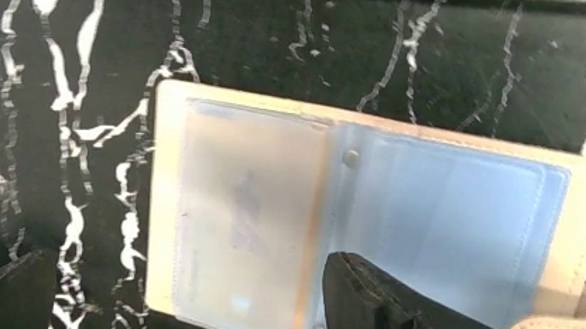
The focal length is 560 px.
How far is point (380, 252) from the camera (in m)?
0.197
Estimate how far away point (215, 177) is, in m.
0.218
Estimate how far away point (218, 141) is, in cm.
21.4
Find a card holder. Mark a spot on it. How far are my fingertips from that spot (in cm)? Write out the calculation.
Where the fingertips would meet: pixel (188, 262), depth ≈ 14.9 cm
Card holder: pixel (268, 184), depth ≈ 20.7 cm
Forward = object depth − fingertip depth = 20.7 − 14.9 = 5.8 cm
Right of the fingertips ≈ 2.7 cm
Down from the fingertips ≈ -2.3 cm
Total distance = √(forward² + right² + down²) = √(5.8² + 2.7² + (-2.3)²) = 6.8 cm
